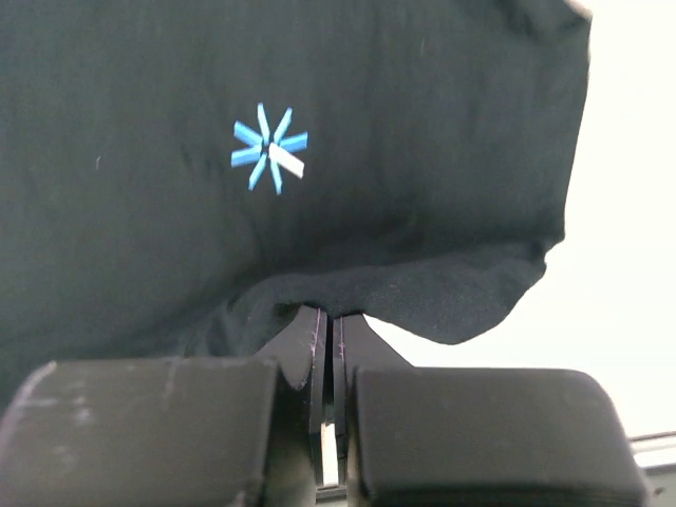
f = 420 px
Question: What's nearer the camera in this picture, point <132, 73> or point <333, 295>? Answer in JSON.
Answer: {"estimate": "point <333, 295>"}

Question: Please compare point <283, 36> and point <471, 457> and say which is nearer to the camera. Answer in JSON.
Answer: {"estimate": "point <471, 457>"}

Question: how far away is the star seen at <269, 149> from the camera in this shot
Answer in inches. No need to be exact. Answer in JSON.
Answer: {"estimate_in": 11}

